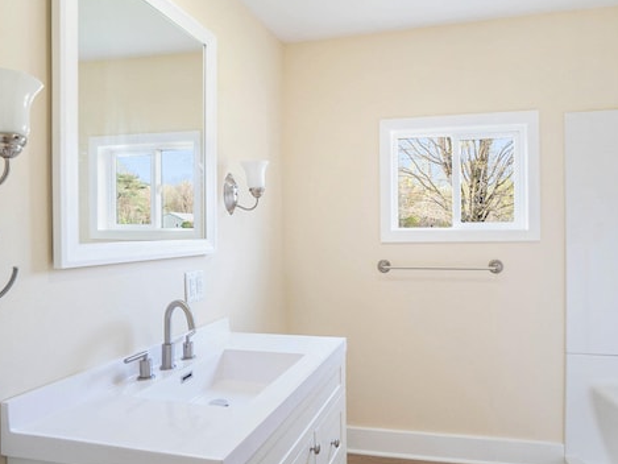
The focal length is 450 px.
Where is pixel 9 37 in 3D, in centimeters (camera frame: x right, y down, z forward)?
(-71, -46, 112)

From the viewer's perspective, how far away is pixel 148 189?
1.59m

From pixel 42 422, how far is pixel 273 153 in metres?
1.82

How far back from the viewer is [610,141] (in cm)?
223

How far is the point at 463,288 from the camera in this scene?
8.15 ft

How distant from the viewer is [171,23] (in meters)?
1.69

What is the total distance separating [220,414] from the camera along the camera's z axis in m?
1.15

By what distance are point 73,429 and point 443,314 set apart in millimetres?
1935

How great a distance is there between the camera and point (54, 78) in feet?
4.00

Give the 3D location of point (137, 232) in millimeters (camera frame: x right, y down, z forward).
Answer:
(-562, 1, 1526)

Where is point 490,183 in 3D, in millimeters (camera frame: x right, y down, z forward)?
(1063, -281, 2548)

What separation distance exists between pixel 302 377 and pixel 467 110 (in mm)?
1796

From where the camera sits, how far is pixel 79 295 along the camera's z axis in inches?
51.5

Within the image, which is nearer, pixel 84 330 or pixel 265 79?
pixel 84 330

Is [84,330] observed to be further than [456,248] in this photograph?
No

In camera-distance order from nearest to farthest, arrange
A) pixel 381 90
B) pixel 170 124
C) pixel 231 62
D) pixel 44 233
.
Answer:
pixel 44 233 < pixel 170 124 < pixel 231 62 < pixel 381 90

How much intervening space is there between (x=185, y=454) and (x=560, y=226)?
216 cm

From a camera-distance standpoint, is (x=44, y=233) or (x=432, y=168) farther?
(x=432, y=168)

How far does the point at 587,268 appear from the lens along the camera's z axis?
7.48 ft

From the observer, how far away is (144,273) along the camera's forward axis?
1.56 m

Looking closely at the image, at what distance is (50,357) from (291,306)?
1683mm

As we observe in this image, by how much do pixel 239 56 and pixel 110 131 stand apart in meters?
1.03

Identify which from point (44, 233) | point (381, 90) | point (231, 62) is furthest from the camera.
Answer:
point (381, 90)
